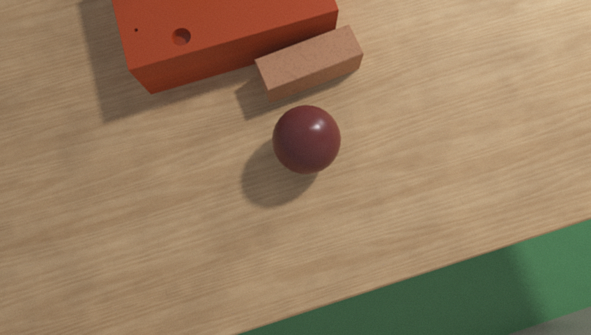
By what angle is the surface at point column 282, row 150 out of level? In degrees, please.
56
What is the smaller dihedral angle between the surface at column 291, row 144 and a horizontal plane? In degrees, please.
35
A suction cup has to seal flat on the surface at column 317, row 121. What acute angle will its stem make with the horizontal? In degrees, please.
68
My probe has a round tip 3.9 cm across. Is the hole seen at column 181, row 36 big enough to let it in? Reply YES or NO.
NO
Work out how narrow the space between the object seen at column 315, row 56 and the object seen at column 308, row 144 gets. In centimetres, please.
2.9
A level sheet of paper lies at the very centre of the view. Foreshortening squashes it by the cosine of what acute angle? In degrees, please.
13
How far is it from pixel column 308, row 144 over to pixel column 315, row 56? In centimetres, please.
10.5
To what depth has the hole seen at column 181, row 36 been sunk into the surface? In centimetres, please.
0.8
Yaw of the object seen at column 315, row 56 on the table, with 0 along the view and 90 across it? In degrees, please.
70
